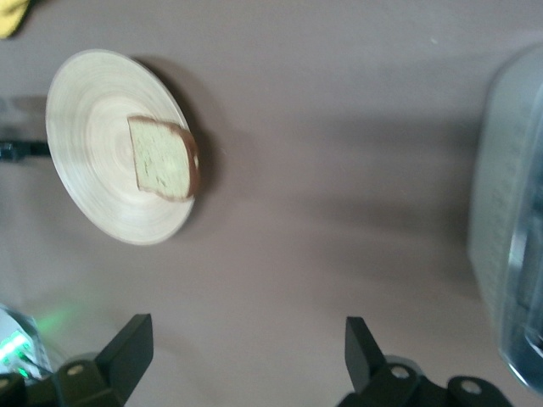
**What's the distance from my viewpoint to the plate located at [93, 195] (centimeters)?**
59 cm

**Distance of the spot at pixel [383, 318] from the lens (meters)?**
0.47 m

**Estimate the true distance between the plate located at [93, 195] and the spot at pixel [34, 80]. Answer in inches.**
9 in

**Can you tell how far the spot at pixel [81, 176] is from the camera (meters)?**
0.58 m

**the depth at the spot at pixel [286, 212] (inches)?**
19 in

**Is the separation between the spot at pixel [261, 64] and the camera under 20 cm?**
no

